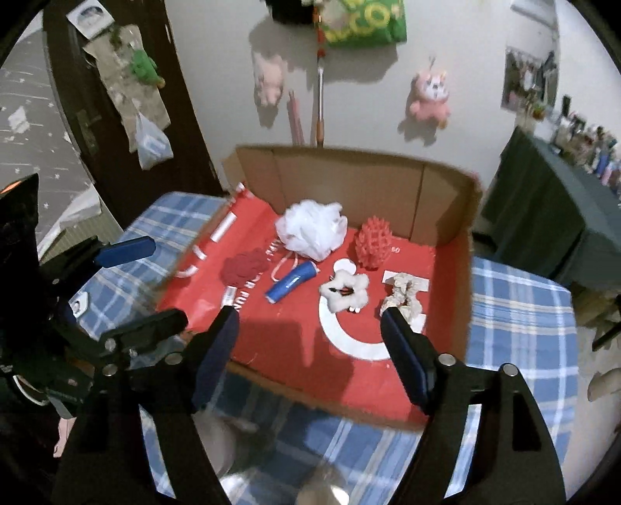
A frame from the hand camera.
**Question:** Which one is closer up, the point at <470, 358> or the point at <174, 185>?
**Answer:** the point at <470, 358>

**Question:** Distance of the point at <307, 389> relative to the point at <374, 389>?
**Answer:** ~72 mm

**Question:** I need the actual distance from the point at <296, 363> to the point at <396, 72>, not the on-screen one.
**Answer:** ~1094 mm

